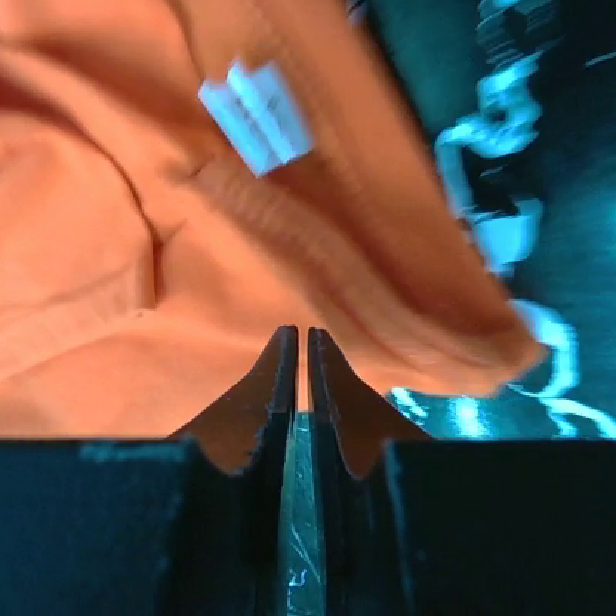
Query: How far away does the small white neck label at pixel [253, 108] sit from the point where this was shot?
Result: Depth: 14.6 cm.
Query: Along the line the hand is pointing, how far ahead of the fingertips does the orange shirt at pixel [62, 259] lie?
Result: About 5.0 cm, forward only.
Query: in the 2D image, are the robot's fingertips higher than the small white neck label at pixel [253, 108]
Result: No.
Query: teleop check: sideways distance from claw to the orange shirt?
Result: Close to 8.3 cm to the left.
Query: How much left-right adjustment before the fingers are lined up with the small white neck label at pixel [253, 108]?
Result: 1.2 cm to the left, approximately.
